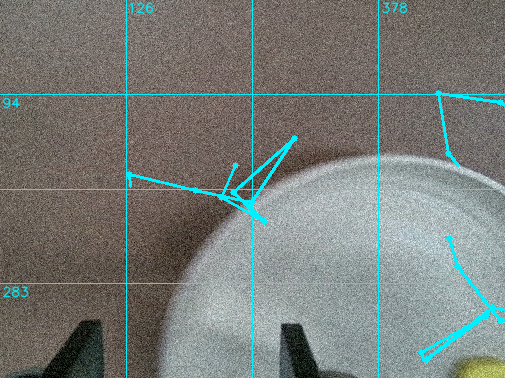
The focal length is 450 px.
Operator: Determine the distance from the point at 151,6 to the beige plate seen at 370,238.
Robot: It's about 0.150m.
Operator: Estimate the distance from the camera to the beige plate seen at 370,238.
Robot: It's roughly 0.220m from the lens.
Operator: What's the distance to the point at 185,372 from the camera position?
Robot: 0.210m or so.
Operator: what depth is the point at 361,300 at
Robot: Looks like 0.224m.
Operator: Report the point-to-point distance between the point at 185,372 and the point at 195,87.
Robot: Roughly 0.134m in a straight line.
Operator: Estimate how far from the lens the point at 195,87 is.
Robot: 0.206m, roughly.
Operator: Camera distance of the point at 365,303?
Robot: About 0.225m.
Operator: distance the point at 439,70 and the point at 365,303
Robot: approx 0.118m
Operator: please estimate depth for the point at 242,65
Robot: Its depth is about 0.206m.
